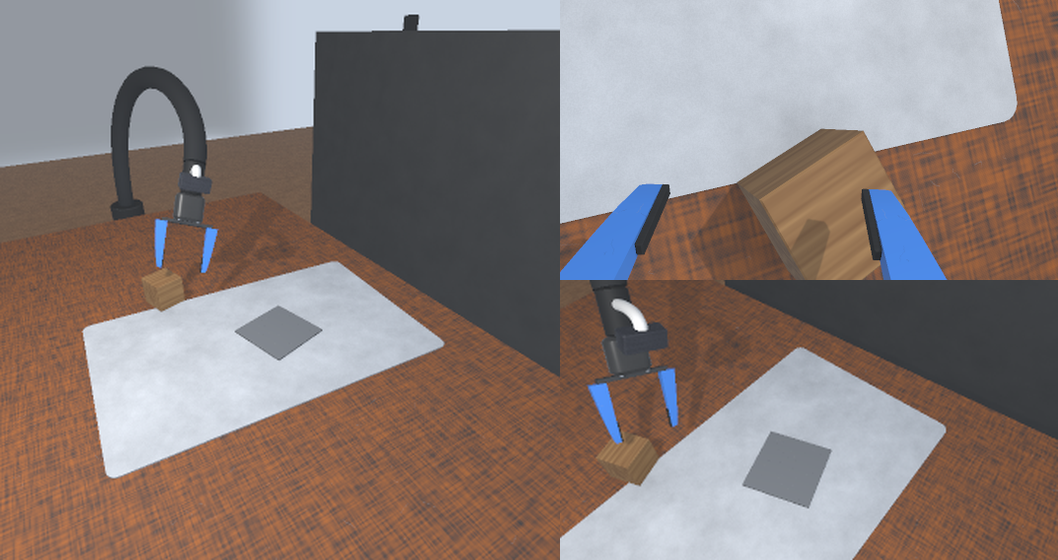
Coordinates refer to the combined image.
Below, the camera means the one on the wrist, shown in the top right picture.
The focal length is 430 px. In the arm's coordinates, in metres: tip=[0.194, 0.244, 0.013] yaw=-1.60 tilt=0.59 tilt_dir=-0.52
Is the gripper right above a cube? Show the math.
Cube: at (819, 209)
Where the gripper would land: (733, 169)
Gap right in the picture ≈ 0.027 m
Gap up in the picture ≈ -0.011 m
Picture right, in the arm's axes = (cos(yaw), sin(yaw)) = (cos(-1.60), sin(-1.60)) = (-0.029, -1.000)
Picture up, in the arm's axes = (-sin(yaw), cos(yaw)) = (1.000, -0.029)
Move = gap right × picture right + gap up × picture up = 0.027 × (-0.029, -1.000) + (-0.011) × (1.000, -0.029) = (-0.012, -0.027) m
Goal = tip + move = (0.194, 0.244) + (-0.012, -0.027) = (0.182, 0.217) m
Distance to move = √((-0.012)² + (-0.027)²) = 0.030 m
Lined up (within 0.02 m)? 0.030 ≥ 0.02, so no
